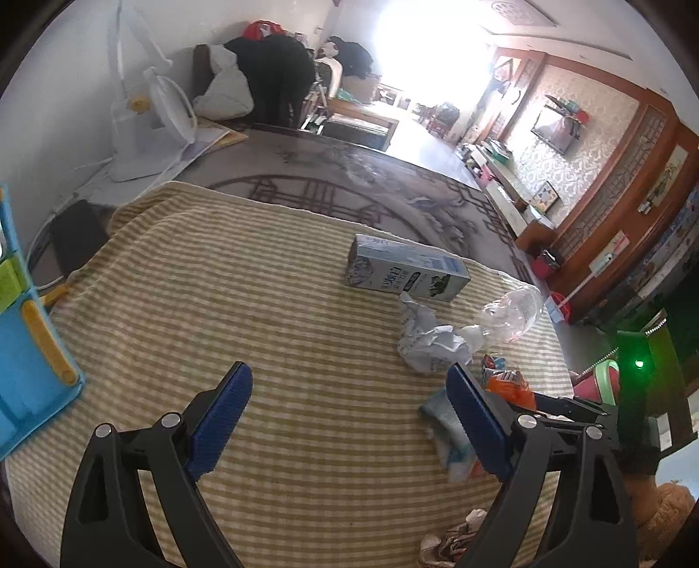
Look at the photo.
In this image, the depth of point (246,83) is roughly 47.7 cm.
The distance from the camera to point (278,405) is 19.7 cm.
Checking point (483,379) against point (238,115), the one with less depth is point (483,379).
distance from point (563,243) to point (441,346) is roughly 265.2 cm
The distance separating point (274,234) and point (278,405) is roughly 20.0 cm.
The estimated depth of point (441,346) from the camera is 22.5 cm.
